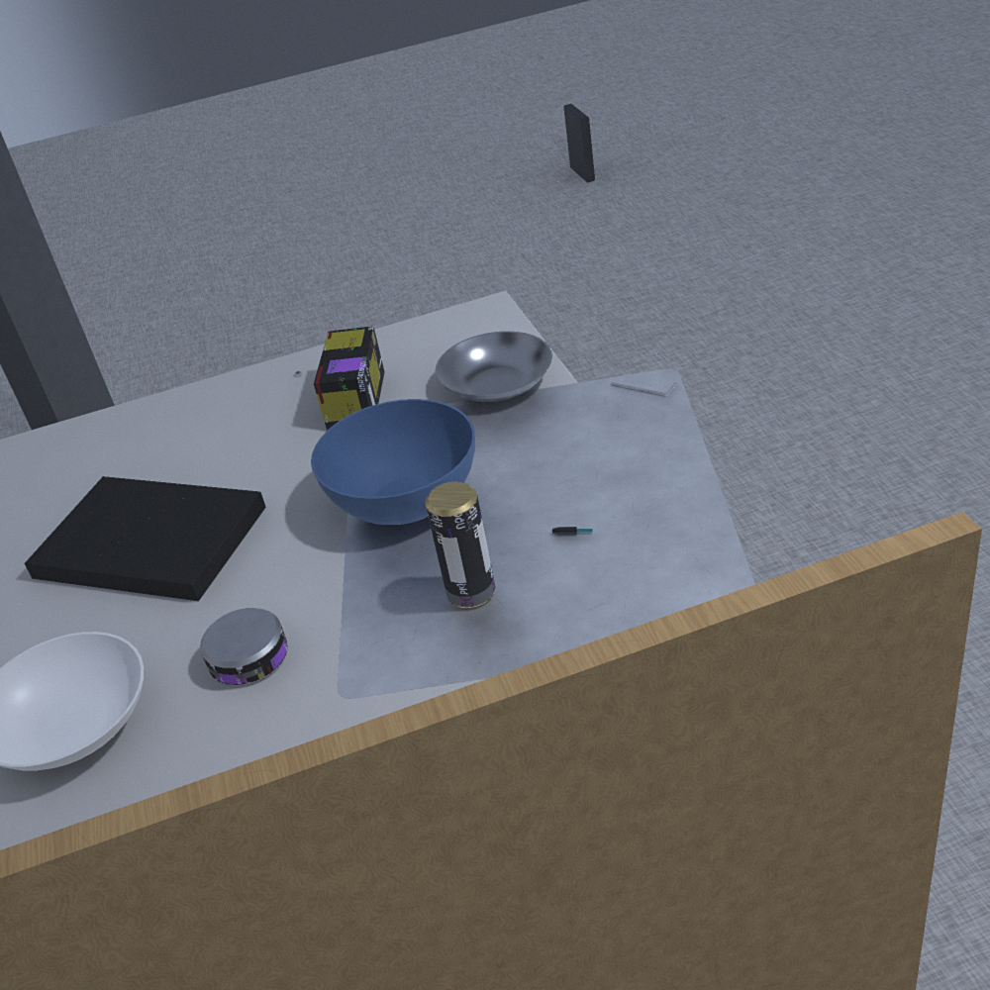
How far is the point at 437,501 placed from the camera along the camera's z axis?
3.825 ft

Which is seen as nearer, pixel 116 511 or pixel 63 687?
pixel 63 687

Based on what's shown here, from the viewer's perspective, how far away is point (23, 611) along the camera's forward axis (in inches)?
52.72

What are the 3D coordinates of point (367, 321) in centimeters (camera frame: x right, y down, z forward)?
(-37.4, -51.1, 344.2)

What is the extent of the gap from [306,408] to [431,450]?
0.250 m

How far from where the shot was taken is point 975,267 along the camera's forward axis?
3180 mm

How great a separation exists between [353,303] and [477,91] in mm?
1737

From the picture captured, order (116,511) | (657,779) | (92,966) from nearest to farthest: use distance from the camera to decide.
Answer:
(92,966) < (657,779) < (116,511)

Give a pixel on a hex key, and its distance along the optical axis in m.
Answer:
(645,390), 1.498 m

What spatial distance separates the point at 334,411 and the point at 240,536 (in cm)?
23.1

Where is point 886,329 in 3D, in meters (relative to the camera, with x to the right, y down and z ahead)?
(1.006, -0.426, 3.008)

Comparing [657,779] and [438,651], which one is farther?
[438,651]

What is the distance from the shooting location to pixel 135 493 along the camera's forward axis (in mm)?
1446

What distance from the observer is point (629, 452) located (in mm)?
1406

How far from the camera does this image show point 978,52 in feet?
14.374

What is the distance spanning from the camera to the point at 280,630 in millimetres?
1205

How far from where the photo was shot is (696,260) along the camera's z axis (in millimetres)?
3439

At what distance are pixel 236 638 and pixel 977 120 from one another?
358.9 cm
